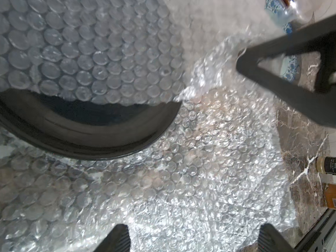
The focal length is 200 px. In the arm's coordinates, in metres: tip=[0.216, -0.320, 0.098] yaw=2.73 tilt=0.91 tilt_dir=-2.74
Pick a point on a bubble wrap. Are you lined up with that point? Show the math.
Bubble wrap: pixel (172, 191)
Spot straight below the gripper: (121, 202)
Error right in the image ≈ 0.050 m
Error up in the image ≈ 0.003 m
Image right, in the arm's axes = (cos(yaw), sin(yaw)) = (cos(2.73), sin(2.73)) = (-0.916, 0.400)
Image up, in the arm's axes = (-sin(yaw), cos(yaw)) = (-0.400, -0.916)
Move = error right * image right + error up * image up = 0.050 * (-0.916, 0.400) + 0.003 * (-0.400, -0.916) = (-0.047, 0.017) m
Target = tip + move = (0.216, -0.320) + (-0.047, 0.017) = (0.169, -0.303) m
Length of the move = sqrt((-0.047)^2 + 0.017^2) = 0.050 m
Lined up (within 0.02 m)? 0.050 >= 0.02, so no
